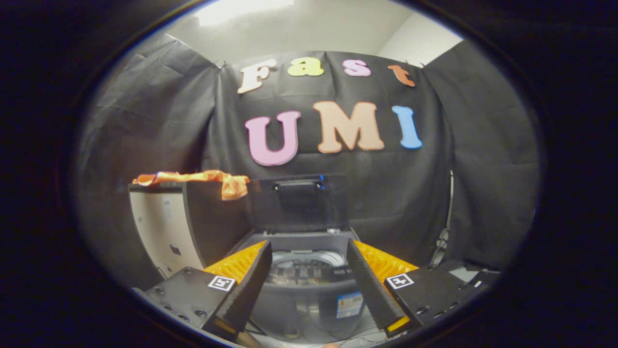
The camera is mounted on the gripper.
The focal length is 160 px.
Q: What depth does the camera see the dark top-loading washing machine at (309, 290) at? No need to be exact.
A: About 24 cm.
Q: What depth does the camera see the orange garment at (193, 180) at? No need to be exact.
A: About 28 cm.
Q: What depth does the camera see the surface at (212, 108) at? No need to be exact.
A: About 72 cm.
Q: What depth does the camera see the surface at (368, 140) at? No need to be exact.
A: About 71 cm.
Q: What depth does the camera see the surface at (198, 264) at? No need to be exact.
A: About 26 cm.
